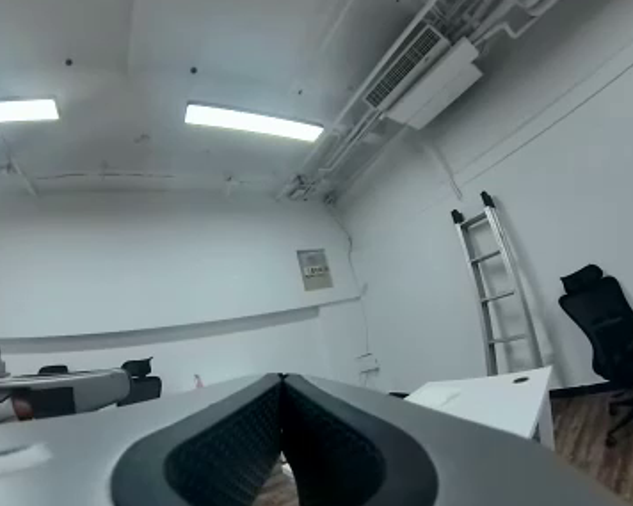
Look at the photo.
Q: Is it the table near (489, 396) or the surface at (57, 126) that's farther from the camera?
A: surface at (57, 126)
Q: camera to the surface at (168, 210) distance pls
[metres] No need to be exact. Just the number.
A: 2.6
Q: Compute the depth of the surface at (137, 59) in camera coordinates. [metres] No need to be exact. Just the number.
A: 1.5
Q: Tell me the distance between the camera and the surface at (160, 29). [metres] No need to be exact. Just the number.
A: 1.4
Q: Distance of the surface at (434, 233) from the lens in metres? No need to be exact. Just the number.
A: 2.6
Q: How far do you reckon the table near (489, 396) is from the surface at (128, 171) in metres? No need to be exact. Just the number.
A: 3.0
Q: Let me check the distance from the surface at (168, 210) to the surface at (137, 59). [metres] No need to be exact. Just the number.
A: 1.6
Q: Tell which is farther away: the surface at (128, 171) or the surface at (233, 45).
A: surface at (128, 171)
